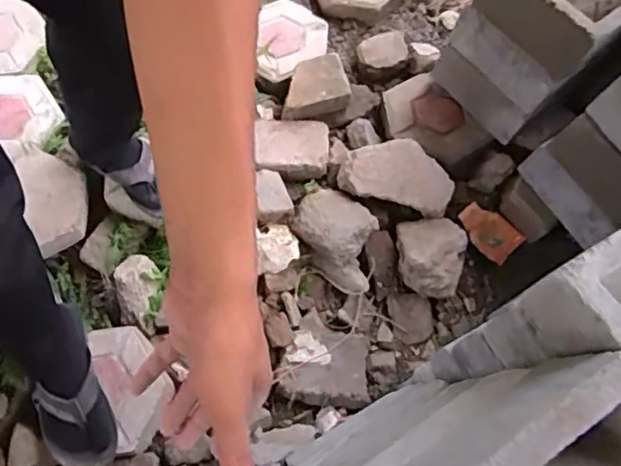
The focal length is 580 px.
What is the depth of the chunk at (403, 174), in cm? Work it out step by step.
Opposite edges: (342, 160), (453, 192)
True size ~ 21.3 cm
Size in the image = sqrt((453 - 342)**2 + (192 - 160)**2) = 116 px
Depth = focal length * true size / size in the image = 580 * 21.3 / 116 = 106.5 cm
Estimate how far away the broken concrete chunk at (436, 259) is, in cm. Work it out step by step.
Opposite edges: (436, 218), (436, 300)
True size ~ 14.5 cm
Size in the image = 300 - 218 = 82 px
Depth = focal length * true size / size in the image = 580 * 14.5 / 82 = 102.6 cm
